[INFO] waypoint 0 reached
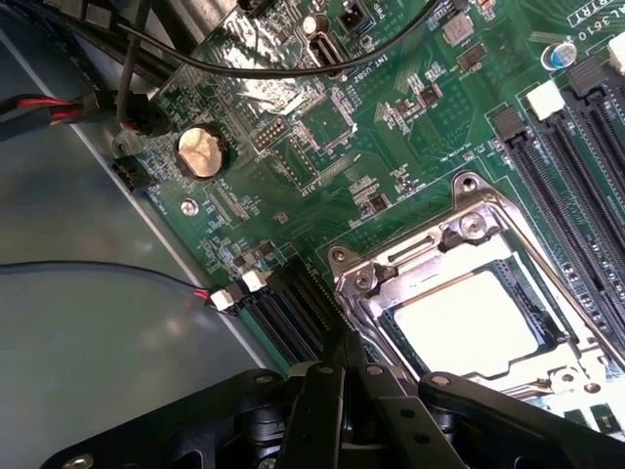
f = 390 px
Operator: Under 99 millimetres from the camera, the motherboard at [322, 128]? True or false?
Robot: False
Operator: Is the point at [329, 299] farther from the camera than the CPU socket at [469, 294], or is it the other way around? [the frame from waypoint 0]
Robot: The point at [329, 299]
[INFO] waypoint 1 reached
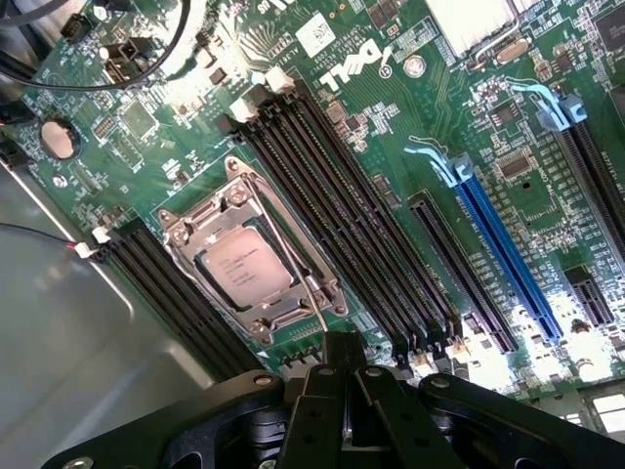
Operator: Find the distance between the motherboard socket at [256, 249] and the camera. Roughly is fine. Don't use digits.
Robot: One hundred ninety-nine millimetres
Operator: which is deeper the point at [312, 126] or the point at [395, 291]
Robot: The point at [395, 291]
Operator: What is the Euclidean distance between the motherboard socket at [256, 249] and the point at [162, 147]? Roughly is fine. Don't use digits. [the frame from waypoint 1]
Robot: Seventy-two millimetres
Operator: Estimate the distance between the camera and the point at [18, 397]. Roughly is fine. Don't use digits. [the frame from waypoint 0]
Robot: One hundred eight millimetres
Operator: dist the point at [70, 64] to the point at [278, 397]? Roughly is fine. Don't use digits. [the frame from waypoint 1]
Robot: One hundred ninety-three millimetres
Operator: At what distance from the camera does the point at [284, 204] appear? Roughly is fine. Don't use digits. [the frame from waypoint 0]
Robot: One hundred fifty-eight millimetres
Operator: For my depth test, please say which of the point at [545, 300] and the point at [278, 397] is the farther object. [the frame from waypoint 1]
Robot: The point at [545, 300]
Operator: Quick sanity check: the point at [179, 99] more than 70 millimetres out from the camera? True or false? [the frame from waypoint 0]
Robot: True
